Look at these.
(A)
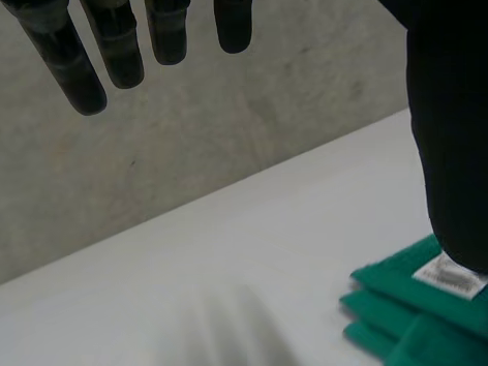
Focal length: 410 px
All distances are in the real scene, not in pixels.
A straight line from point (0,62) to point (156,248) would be 358 mm long.
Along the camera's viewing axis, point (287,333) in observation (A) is 308 mm out.
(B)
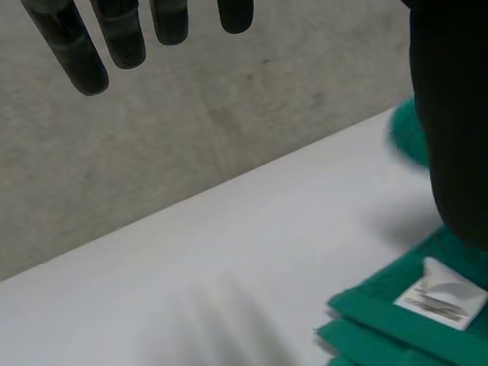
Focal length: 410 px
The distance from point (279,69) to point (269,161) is 163 mm.
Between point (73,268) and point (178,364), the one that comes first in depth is point (178,364).
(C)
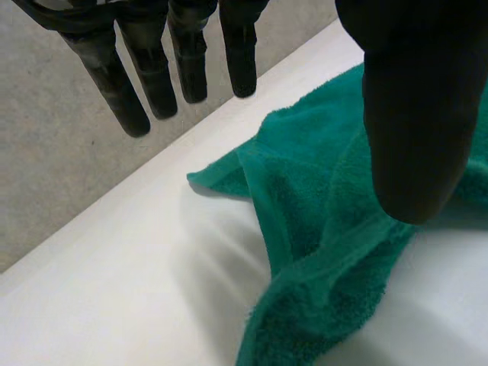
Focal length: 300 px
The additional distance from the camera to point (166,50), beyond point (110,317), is 370 mm.
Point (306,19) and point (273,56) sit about 148 mm from each other.
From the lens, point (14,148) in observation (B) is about 601 mm away.
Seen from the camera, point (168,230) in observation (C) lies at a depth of 363 mm.
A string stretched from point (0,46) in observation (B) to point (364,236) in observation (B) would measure 551 mm.
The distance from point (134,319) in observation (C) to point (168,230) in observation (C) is 121 mm.
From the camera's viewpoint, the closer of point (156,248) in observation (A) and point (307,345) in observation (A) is point (307,345) in observation (A).
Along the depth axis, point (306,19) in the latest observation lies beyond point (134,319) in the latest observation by 543 mm.
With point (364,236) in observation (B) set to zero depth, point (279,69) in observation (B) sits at 310 mm.
